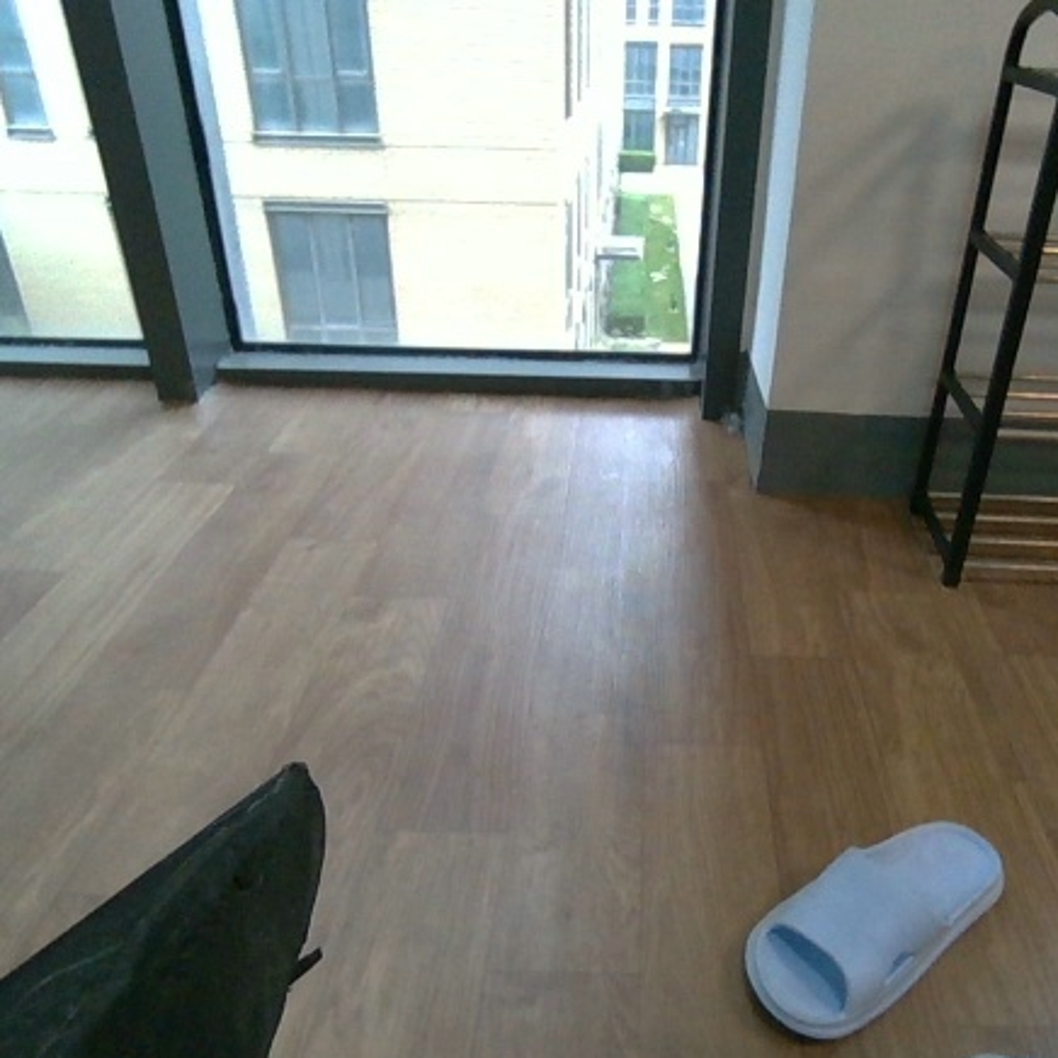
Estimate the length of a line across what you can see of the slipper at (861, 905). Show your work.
True size ≈ 8.8 cm
Edge pixels: (830, 867), (918, 976)
Size in the image = √((918 − 830)² + (976 − 867)²) = 140 px
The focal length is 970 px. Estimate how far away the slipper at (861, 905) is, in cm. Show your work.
Distance = focal length × true size ÷ size in the image = 970 × 8.8 ÷ 140 = 61.0 cm
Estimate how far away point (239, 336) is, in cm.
164.8
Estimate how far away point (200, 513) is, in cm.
121.0
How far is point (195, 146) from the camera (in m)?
1.473
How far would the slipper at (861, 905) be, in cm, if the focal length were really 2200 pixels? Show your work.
Distance = focal length × true size ÷ size in the image = 2200 × 8.8 ÷ 140 = 138.3 cm
